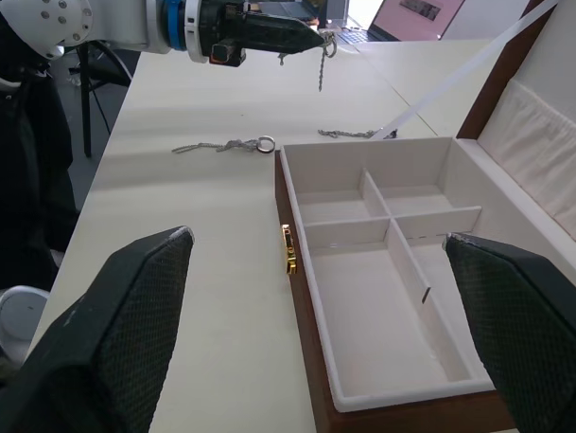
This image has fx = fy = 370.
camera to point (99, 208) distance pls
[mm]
341 mm
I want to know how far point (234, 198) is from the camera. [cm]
35.4 cm
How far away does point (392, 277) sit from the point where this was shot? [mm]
281 mm
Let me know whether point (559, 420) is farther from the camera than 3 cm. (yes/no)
yes
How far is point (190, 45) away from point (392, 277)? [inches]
10.6 in
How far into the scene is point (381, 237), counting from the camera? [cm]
30.2 cm
